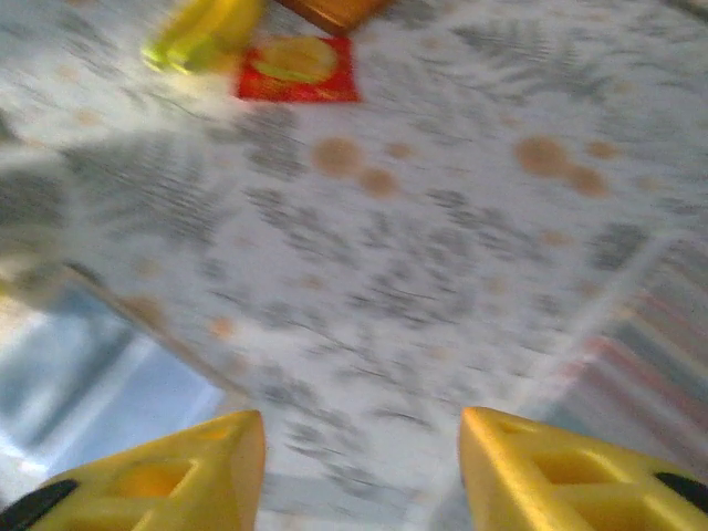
Is the holder at (101, 376) sitting left or right of the fingertips?
Answer:
left
How far does the arm still need to advance before the fingertips are even with the holder at (101, 376) (inches)?
Answer:
5.7 inches
